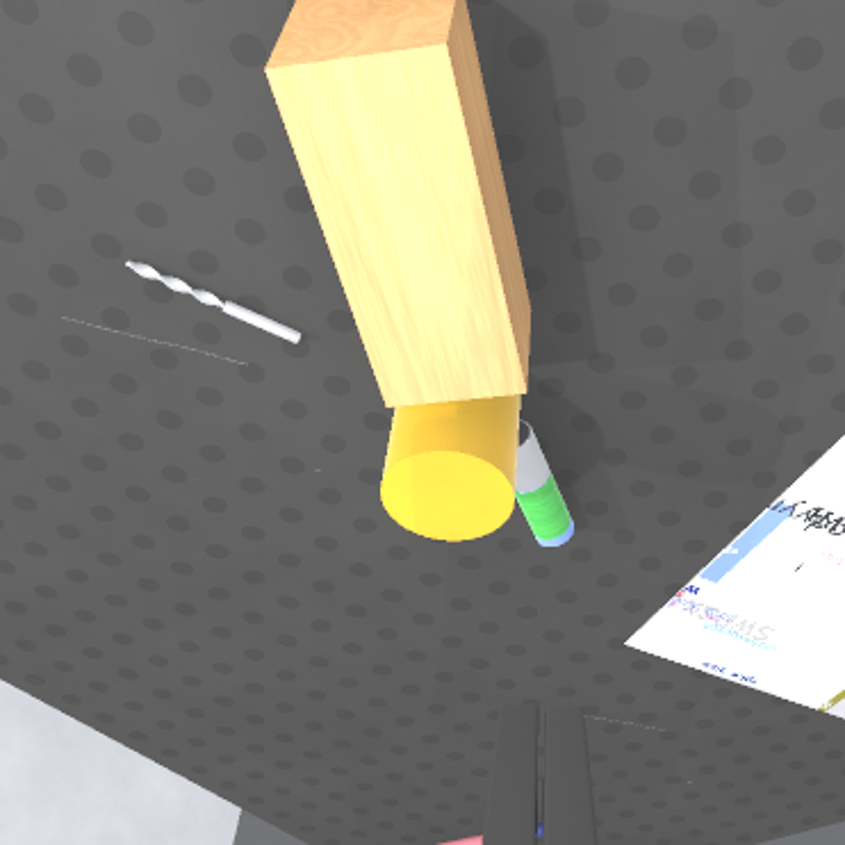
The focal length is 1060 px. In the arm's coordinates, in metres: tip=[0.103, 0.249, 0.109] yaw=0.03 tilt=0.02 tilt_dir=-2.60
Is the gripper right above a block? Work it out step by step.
Block: pixel (408, 185)
Where the gripper would land: (561, 42)
Offset right in the image: about -0.035 m
Offset up in the image: about -0.018 m
Image right, in the arm's axes = (cos(yaw), sin(yaw)) = (cos(0.03), sin(0.03)) = (1.000, 0.030)
Image up, in the arm's axes = (-sin(yaw), cos(yaw)) = (-0.030, 1.000)
Move = offset right * image right + offset up * image up = -0.035 * (1.000, 0.030) + (-0.018) * (-0.030, 1.000) = (-0.034, -0.019) m
Goal = tip + move = (0.103, 0.249) + (-0.034, -0.019) = (0.069, 0.230) m
Length of the move = sqrt((-0.034)^2 + (-0.019)^2) = 0.039 m
Lined up (within 0.02 m)? 0.039 >= 0.02, so no
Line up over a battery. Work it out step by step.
Battery: pixel (540, 493)
Where the gripper would land: (561, 42)
Offset right in the image: about -0.004 m
Offset up in the image: about -0.148 m
Image right, in the arm's axes = (cos(yaw), sin(yaw)) = (cos(0.03), sin(0.03)) = (1.000, 0.030)
Image up, in the arm's axes = (-sin(yaw), cos(yaw)) = (-0.030, 1.000)
Move = offset right * image right + offset up * image up = -0.004 * (1.000, 0.030) + (-0.148) * (-0.030, 1.000) = (0.000, -0.148) m
Goal = tip + move = (0.103, 0.249) + (0.000, -0.148) = (0.103, 0.101) m
Length of the move = sqrt(0.000^2 + (-0.148)^2) = 0.148 m
Lined up to begin with (within 0.02 m)? 0.148 >= 0.02, so no
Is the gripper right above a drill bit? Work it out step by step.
Drill bit: pixel (215, 301)
Where the gripper would land: (561, 42)
Offset right in the image: about -0.100 m
Offset up in the image: about -0.079 m
Image right, in the arm's axes = (cos(yaw), sin(yaw)) = (cos(0.03), sin(0.03)) = (1.000, 0.030)
Image up, in the arm's axes = (-sin(yaw), cos(yaw)) = (-0.030, 1.000)
Move = offset right * image right + offset up * image up = -0.100 * (1.000, 0.030) + (-0.079) * (-0.030, 1.000) = (-0.098, -0.082) m
Goal = tip + move = (0.103, 0.249) + (-0.098, -0.082) = (0.005, 0.167) m
Length of the move = sqrt((-0.098)^2 + (-0.082)^2) = 0.128 m
Lined up (within 0.02 m)? 0.128 >= 0.02, so no
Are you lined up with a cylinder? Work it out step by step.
Cylinder: pixel (452, 465)
Where the gripper would land: (561, 42)
Offset right in the image: about -0.028 m
Offset up in the image: about -0.099 m
Image right, in the arm's axes = (cos(yaw), sin(yaw)) = (cos(0.03), sin(0.03)) = (1.000, 0.030)
Image up, in the arm's axes = (-sin(yaw), cos(yaw)) = (-0.030, 1.000)
Move = offset right * image right + offset up * image up = -0.028 * (1.000, 0.030) + (-0.099) * (-0.030, 1.000) = (-0.025, -0.100) m
Goal = tip + move = (0.103, 0.249) + (-0.025, -0.100) = (0.078, 0.149) m
Length of the move = sqrt((-0.025)^2 + (-0.100)^2) = 0.103 m
Lined up (within 0.02 m)? 0.103 >= 0.02, so no
